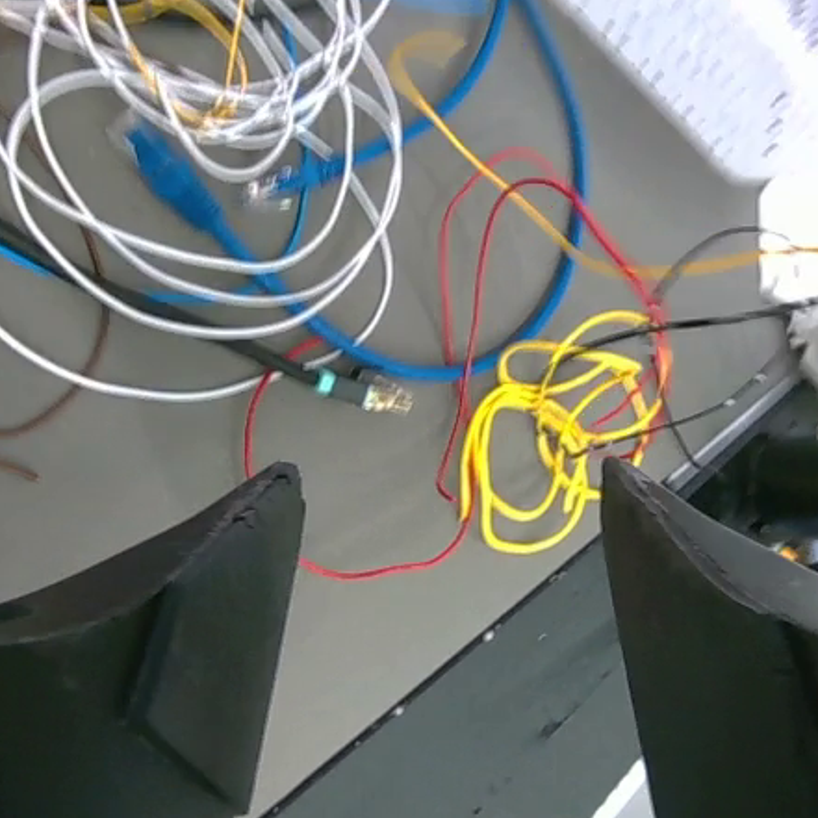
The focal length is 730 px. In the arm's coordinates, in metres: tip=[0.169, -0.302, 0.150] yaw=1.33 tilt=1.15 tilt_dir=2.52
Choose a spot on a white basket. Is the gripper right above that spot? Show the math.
White basket: at (798, 54)
Spot straight below the gripper: (210, 481)
Gap right in the image ≈ 0.218 m
Gap up in the image ≈ 0.190 m
Image right, in the arm's axes = (cos(yaw), sin(yaw)) = (cos(1.33), sin(1.33)) = (0.238, 0.971)
Image up, in the arm's axes = (-sin(yaw), cos(yaw)) = (-0.971, 0.238)
Move = gap right × image right + gap up × image up = 0.218 × (0.238, 0.971) + 0.190 × (-0.971, 0.238) = (-0.133, 0.257) m
Target = tip + move = (0.169, -0.302) + (-0.133, 0.257) = (0.036, -0.045) m
Distance to move = √((-0.133)² + 0.257²) = 0.289 m
Lined up (within 0.02 m)? 0.289 ≥ 0.02, so no
